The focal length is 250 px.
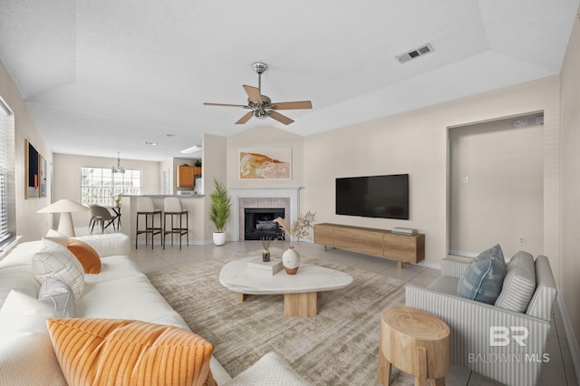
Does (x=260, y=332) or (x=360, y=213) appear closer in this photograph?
(x=260, y=332)

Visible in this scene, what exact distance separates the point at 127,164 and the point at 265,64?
9.22m

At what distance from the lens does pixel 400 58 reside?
295 centimetres

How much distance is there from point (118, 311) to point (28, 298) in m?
0.72

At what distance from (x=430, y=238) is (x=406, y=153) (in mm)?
1441

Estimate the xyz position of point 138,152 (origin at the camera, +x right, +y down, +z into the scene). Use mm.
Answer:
(-5083, -1350, 8531)

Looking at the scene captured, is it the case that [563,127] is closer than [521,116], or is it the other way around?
[563,127]

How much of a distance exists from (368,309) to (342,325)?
0.45 metres

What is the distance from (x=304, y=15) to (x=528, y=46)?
2303 millimetres

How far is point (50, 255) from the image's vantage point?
1.78 m

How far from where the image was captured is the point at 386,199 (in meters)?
4.51

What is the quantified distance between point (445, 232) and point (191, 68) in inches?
166

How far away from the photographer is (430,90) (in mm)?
3631

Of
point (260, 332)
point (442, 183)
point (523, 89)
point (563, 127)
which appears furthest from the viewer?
point (442, 183)

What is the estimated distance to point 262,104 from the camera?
293 centimetres

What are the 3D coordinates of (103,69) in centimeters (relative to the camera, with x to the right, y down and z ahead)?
(-224, -149, 306)

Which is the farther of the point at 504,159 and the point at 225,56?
the point at 504,159

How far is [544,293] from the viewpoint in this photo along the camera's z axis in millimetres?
1325

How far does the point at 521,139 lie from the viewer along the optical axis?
357cm

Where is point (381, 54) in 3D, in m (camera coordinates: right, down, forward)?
(1.03, -1.56, 2.87)

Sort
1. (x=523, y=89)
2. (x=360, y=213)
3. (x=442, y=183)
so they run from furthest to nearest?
(x=360, y=213)
(x=442, y=183)
(x=523, y=89)

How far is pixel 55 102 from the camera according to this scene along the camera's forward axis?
402cm

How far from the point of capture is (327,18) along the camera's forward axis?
2277mm
